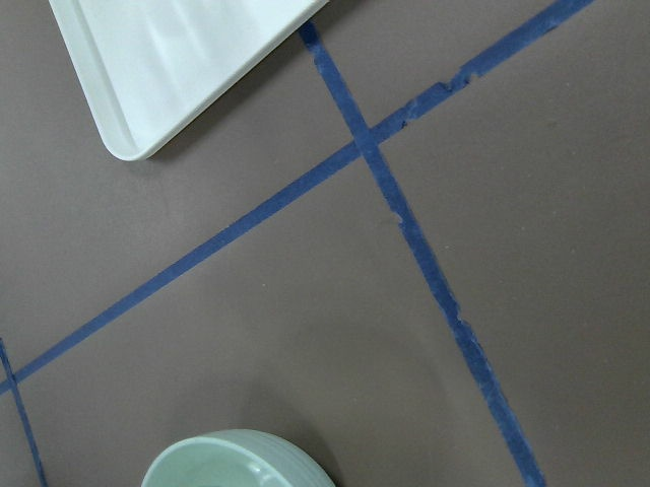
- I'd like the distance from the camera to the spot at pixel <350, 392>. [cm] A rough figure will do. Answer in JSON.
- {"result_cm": 26}
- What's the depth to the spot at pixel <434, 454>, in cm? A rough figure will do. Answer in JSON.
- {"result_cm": 24}
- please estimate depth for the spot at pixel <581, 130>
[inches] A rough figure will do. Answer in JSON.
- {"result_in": 8}
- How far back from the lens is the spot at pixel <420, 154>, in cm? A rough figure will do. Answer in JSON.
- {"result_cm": 24}
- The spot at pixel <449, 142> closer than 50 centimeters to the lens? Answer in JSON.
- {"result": true}
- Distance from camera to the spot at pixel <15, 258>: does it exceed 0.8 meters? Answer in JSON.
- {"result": false}
